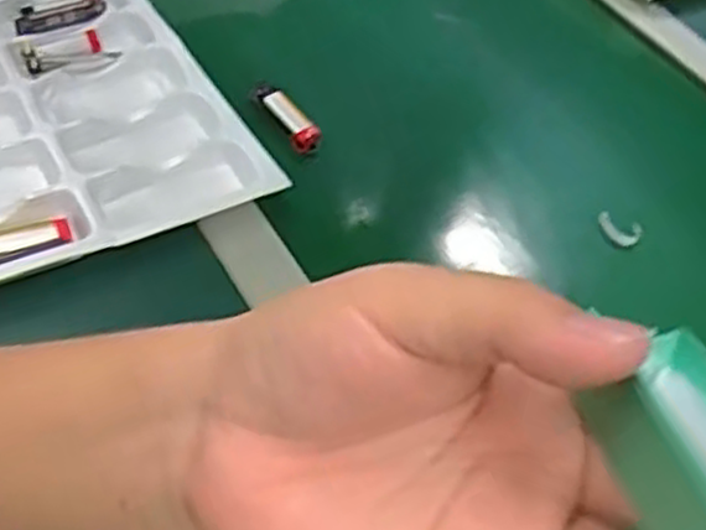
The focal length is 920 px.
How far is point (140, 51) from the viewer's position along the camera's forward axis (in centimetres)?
64.8

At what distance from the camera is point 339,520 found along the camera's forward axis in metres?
0.237

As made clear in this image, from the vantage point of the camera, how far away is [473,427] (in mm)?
250

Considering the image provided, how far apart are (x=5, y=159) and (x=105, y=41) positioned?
142mm

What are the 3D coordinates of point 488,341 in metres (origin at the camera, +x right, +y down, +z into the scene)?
(0.030, 0.016, 0.208)

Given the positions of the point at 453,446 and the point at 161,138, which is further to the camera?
the point at 161,138

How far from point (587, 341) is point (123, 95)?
493mm

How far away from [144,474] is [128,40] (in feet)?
1.533

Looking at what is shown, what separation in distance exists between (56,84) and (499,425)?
47.7 centimetres

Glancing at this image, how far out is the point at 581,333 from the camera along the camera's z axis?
0.198m

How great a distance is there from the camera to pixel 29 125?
22.83 inches

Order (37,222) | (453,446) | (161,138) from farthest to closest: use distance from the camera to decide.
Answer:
(161,138)
(37,222)
(453,446)

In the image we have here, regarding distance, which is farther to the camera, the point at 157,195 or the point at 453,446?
the point at 157,195

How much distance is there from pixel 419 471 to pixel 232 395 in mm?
53

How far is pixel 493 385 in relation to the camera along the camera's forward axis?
9.76 inches

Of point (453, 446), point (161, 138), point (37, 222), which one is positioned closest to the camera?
point (453, 446)

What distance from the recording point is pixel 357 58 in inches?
34.83

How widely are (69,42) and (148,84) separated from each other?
0.232 feet

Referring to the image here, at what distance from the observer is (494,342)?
20.6 centimetres

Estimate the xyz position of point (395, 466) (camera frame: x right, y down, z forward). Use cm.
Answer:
(1.1, 5.2, 24.7)

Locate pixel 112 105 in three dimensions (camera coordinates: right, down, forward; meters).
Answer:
(-0.166, -0.109, 0.619)

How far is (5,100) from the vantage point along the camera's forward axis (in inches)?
23.68
